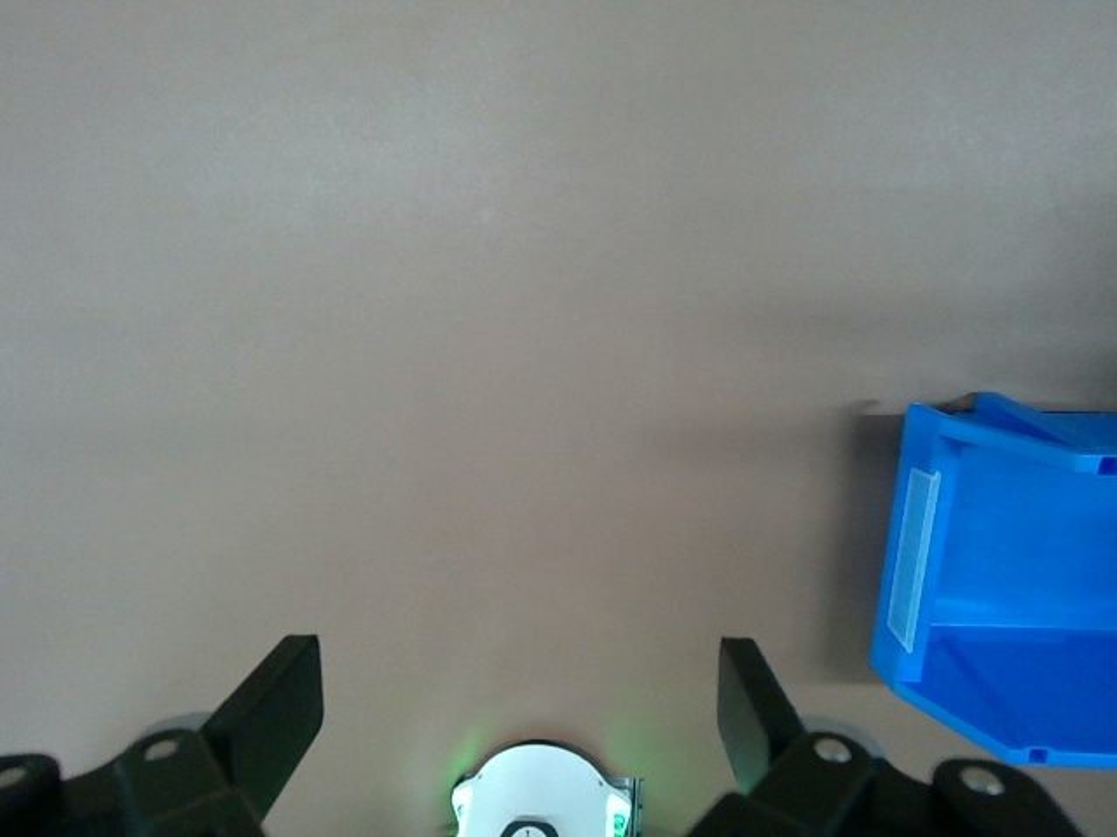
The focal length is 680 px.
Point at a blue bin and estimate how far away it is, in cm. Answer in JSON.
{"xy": [995, 635], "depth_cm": 61.5}
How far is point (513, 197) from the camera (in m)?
0.542
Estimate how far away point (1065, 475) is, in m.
0.570
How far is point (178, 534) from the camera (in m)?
0.660
